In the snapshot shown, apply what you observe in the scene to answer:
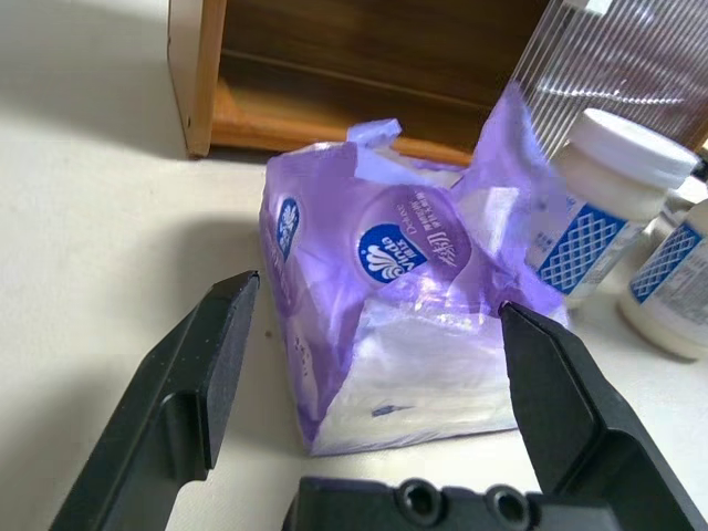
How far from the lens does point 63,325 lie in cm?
14.5

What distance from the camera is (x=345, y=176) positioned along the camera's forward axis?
0.135 metres

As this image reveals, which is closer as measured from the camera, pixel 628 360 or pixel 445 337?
pixel 445 337

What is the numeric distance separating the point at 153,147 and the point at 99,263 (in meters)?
0.103

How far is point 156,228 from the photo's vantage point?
0.647ft

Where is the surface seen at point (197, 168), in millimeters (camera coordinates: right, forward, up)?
(-88, 243, 54)

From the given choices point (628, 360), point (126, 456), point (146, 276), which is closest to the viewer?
point (126, 456)

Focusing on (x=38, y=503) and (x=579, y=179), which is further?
(x=579, y=179)

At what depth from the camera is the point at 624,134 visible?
0.191m

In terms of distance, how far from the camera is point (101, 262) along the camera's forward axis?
6.75 inches

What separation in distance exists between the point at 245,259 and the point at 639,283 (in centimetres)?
22.1

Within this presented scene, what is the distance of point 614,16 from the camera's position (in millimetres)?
236

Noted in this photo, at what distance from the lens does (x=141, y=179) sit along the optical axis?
222 millimetres

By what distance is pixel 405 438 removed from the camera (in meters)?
0.138

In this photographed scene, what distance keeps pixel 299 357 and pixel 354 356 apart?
29 millimetres

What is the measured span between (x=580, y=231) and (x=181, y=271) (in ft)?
0.606

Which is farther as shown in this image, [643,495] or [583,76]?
[583,76]

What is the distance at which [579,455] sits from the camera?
0.241 ft

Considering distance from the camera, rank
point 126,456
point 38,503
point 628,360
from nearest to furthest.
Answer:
point 126,456 → point 38,503 → point 628,360

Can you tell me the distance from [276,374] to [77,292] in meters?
0.078

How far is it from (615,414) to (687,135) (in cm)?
33.1

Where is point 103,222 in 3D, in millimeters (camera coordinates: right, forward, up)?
(-110, 189, 19)

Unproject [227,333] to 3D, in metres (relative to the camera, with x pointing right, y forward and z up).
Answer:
(-0.023, 0.080, -0.013)
